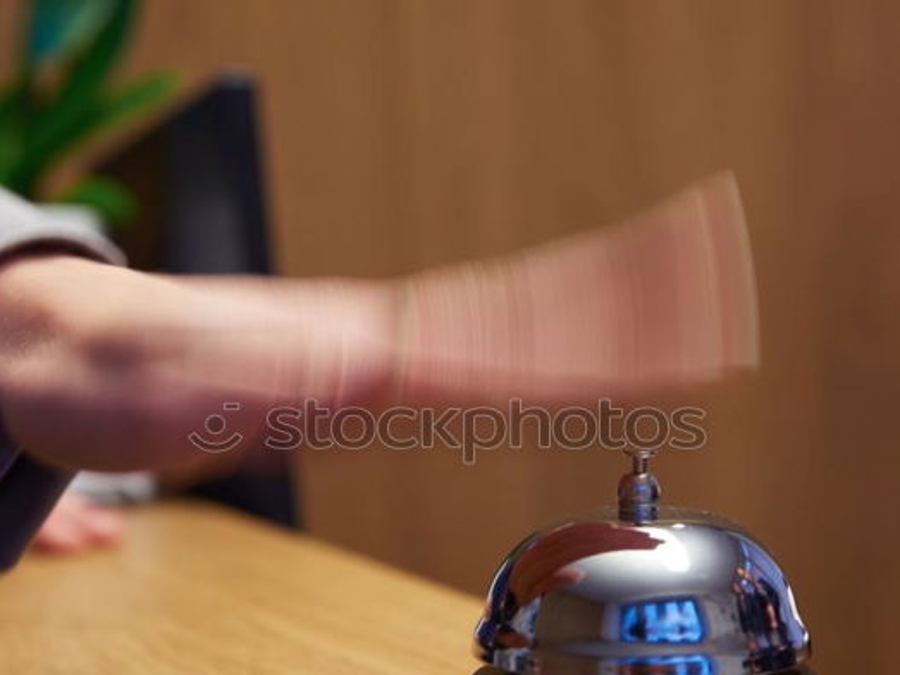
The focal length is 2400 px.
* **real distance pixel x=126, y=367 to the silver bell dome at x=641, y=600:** 12.7cm
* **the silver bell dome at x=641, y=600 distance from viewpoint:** 53.0cm
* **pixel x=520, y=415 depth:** 53.4cm
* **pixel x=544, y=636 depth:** 53.8cm
